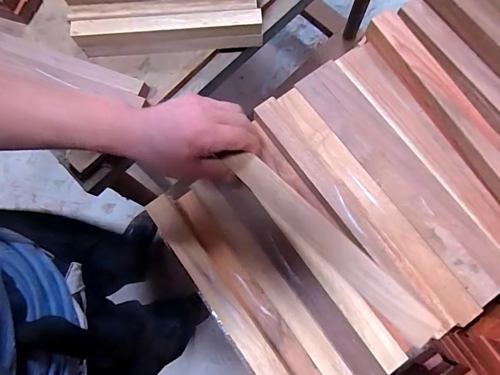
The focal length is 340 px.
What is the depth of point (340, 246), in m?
0.329
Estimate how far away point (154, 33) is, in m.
0.592
